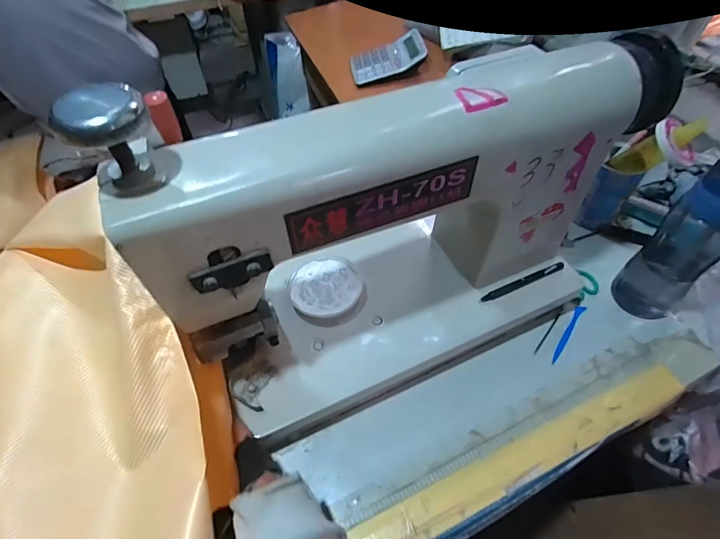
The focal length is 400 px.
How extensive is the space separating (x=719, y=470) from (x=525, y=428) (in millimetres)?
263

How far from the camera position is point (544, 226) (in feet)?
1.49

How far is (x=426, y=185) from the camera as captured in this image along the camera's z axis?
0.33m

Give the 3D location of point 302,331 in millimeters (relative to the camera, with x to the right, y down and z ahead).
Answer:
(-66, 72, 465)

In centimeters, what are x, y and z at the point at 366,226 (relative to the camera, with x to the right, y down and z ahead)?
(0.6, -3.5, 32.8)

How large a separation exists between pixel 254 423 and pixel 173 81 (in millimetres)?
1671

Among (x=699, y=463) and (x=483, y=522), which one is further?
(x=699, y=463)

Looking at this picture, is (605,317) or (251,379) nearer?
(251,379)

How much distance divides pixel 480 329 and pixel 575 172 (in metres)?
0.19

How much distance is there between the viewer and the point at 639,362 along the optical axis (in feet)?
1.61

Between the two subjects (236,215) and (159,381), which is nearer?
(236,215)

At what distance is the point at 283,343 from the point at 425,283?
19.0 centimetres

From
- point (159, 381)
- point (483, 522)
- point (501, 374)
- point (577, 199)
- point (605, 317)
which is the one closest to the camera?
point (159, 381)

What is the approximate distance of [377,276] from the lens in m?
0.51

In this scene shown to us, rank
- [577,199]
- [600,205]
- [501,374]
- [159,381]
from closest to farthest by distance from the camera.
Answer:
[159,381]
[577,199]
[501,374]
[600,205]

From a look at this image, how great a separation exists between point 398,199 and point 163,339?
21.6 centimetres

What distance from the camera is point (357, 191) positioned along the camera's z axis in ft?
0.99

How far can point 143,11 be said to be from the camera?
130.1 cm

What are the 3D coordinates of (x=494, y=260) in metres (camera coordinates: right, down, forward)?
(0.154, -0.011, 0.461)

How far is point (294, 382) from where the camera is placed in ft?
1.41

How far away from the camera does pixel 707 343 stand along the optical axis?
1.645ft

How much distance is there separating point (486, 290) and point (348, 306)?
17.0 centimetres

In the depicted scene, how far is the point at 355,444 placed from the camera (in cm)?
44.2
